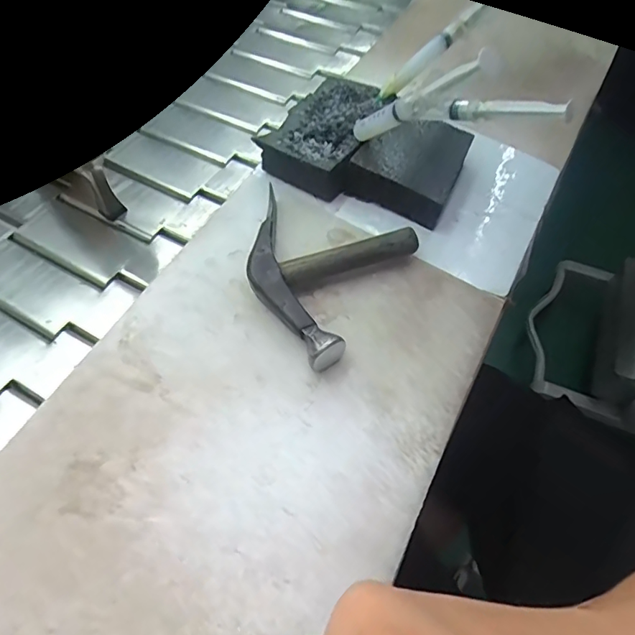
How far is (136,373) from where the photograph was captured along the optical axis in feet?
1.143

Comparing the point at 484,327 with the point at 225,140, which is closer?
the point at 484,327

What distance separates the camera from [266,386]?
1.131ft

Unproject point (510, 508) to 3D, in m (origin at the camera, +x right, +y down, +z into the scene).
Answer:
(0.200, 0.199, 0.516)

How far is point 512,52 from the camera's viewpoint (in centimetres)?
59.9

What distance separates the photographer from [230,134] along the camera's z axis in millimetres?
586

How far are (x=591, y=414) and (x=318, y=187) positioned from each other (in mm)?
870

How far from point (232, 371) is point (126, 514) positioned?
110 mm

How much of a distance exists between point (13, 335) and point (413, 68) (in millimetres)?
423

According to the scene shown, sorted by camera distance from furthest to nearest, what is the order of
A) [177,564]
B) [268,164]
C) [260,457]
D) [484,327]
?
[268,164]
[484,327]
[260,457]
[177,564]

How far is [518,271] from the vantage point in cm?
40.4

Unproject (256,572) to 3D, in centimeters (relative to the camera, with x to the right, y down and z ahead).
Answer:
(-3.5, 14.7, 28.6)

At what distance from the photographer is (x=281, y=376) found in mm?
349

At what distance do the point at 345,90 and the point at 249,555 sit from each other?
411 mm

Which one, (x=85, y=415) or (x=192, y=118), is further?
(x=192, y=118)

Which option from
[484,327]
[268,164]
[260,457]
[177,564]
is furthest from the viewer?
[268,164]

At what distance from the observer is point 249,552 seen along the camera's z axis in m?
0.292

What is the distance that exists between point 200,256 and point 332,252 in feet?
0.364

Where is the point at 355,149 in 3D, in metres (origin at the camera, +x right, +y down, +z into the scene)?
(0.032, -0.144, 0.426)

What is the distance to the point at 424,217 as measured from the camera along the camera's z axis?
413mm

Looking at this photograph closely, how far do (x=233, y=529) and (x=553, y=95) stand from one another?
0.560 metres

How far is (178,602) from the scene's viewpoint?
0.276 metres

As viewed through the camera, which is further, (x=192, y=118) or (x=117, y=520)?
(x=192, y=118)
